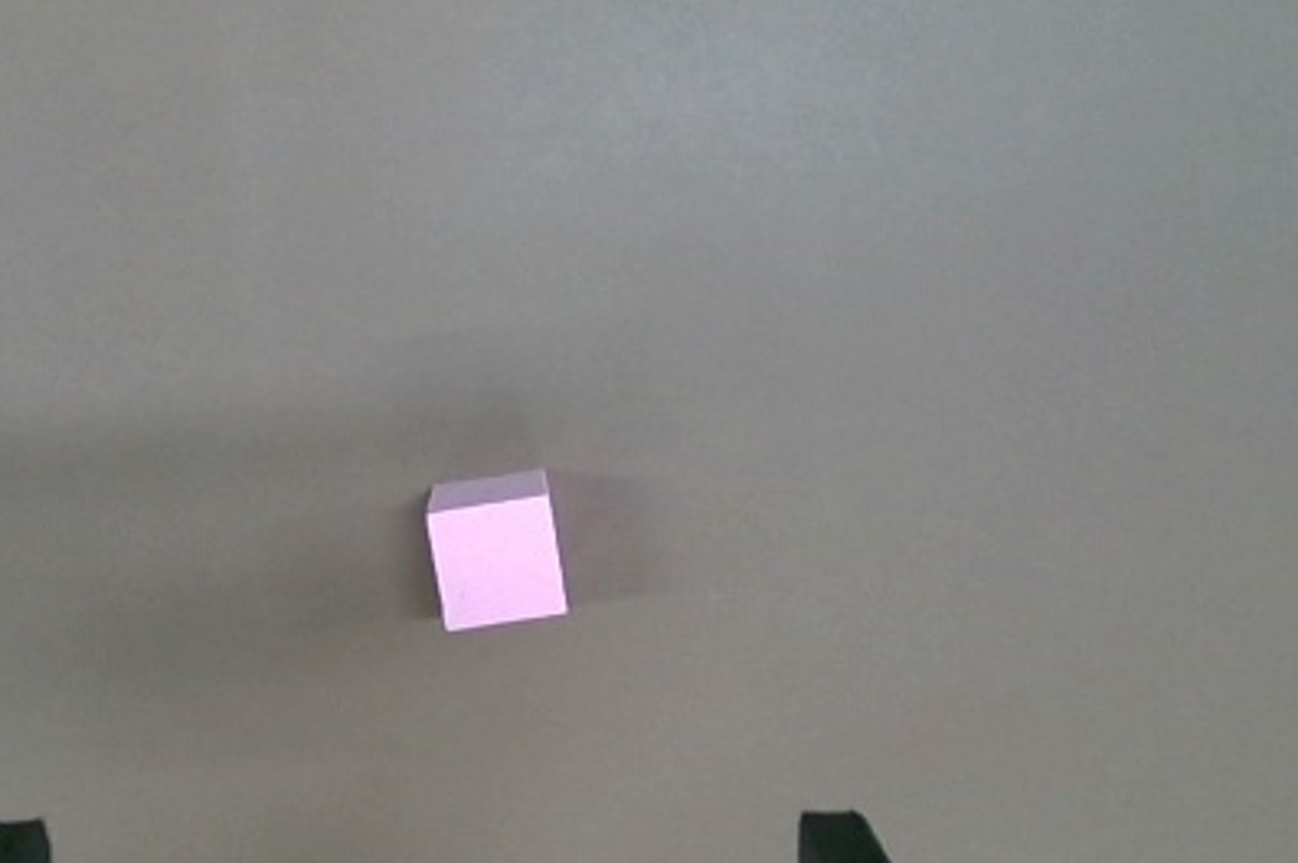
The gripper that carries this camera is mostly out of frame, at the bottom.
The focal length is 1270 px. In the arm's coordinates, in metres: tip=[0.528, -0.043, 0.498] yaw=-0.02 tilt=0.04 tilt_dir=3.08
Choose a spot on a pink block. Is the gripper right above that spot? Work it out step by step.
Pink block: at (492, 527)
Where the gripper would land: (516, 382)
Gap right in the image: about -0.011 m
Gap up in the image: about -0.062 m
Image right, in the arm's axes = (cos(yaw), sin(yaw)) = (cos(-0.02), sin(-0.02)) = (1.000, -0.020)
Image up, in the arm's axes = (-sin(yaw), cos(yaw)) = (0.020, 1.000)
Move = gap right * image right + gap up * image up = -0.011 * (1.000, -0.020) + (-0.062) * (0.020, 1.000) = (-0.012, -0.062) m
Target = tip + move = (0.528, -0.043) + (-0.012, -0.062) = (0.516, -0.105) m
Length of the move = sqrt((-0.012)^2 + (-0.062)^2) = 0.063 m
Lined up (within 0.02 m)? 0.063 >= 0.02, so no
